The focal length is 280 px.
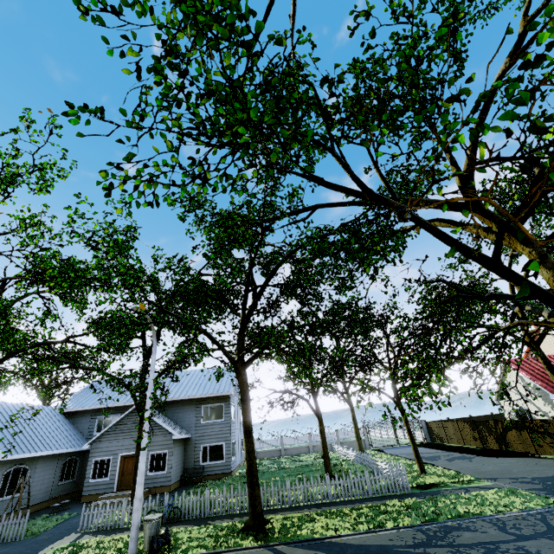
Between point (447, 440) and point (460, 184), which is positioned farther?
point (447, 440)

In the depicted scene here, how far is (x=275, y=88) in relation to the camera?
23.5 feet

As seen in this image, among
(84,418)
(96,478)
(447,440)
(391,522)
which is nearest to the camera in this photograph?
(391,522)

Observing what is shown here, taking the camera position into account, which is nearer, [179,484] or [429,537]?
[429,537]

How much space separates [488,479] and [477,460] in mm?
6269

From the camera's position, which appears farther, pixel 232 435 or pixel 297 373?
pixel 232 435

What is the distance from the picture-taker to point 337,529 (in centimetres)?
1032

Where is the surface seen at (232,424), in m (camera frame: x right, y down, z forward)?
(-3.97, 13.13, 24.64)

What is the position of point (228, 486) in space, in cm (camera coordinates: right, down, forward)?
(-325, 1395, 1841)

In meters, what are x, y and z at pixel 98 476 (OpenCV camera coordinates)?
(-12.65, 14.12, 19.61)

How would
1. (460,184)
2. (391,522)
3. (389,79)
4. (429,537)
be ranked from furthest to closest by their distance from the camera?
(391,522) → (429,537) → (460,184) → (389,79)

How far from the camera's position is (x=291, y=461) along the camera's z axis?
2755 centimetres

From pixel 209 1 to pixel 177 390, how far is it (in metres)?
26.9

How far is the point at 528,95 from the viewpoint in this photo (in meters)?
1.37

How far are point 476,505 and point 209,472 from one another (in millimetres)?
18556

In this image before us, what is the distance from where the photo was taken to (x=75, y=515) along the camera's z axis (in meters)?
15.8

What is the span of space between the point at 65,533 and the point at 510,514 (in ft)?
62.2

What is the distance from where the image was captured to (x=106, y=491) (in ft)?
62.9

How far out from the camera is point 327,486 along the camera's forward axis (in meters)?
13.8

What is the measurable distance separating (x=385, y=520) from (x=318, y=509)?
3.27m

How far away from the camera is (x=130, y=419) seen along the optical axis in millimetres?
21281

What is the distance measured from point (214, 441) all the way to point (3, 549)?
13.2m

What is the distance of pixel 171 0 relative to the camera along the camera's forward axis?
4.76 meters
